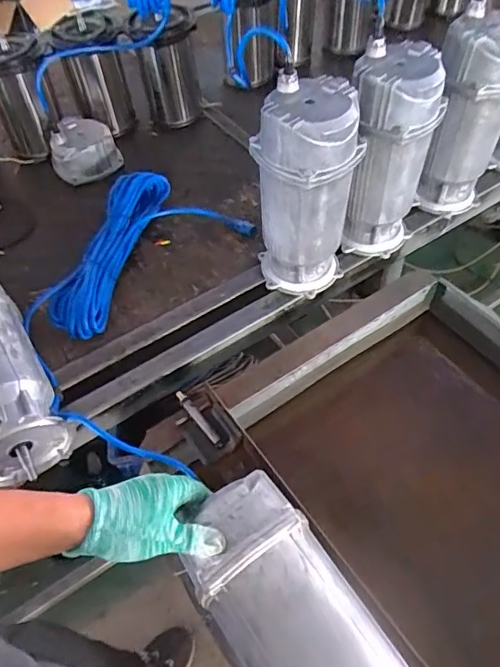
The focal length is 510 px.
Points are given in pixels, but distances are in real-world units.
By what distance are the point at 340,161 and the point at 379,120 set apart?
10.2 centimetres

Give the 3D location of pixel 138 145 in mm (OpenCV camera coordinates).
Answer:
(-244, -410, 1111)

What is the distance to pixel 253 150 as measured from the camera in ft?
2.230

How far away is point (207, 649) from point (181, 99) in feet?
4.395

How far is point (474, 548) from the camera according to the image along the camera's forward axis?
2.438 feet

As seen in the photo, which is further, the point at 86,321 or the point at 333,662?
the point at 86,321

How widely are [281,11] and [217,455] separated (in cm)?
101.4

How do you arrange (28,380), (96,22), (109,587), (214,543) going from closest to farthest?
(214,543) → (28,380) → (96,22) → (109,587)

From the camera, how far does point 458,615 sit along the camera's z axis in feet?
2.393

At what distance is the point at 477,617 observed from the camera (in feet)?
2.371

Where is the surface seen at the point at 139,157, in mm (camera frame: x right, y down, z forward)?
(-239, -378, 1096)

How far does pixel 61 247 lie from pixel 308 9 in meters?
0.837

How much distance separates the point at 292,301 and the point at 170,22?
2.005ft

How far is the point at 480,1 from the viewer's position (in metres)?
0.744

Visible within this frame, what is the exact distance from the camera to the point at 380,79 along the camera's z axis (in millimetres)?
647

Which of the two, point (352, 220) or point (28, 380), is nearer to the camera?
point (28, 380)

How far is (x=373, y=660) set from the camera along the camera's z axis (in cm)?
43.1

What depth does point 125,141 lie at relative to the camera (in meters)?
1.111

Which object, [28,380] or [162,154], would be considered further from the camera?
[162,154]

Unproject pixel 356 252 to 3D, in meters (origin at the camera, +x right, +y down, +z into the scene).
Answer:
(0.184, -0.139, 0.874)

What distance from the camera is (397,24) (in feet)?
4.629

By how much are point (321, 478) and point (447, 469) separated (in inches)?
7.57

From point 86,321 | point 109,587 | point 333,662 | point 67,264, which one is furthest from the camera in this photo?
point 109,587
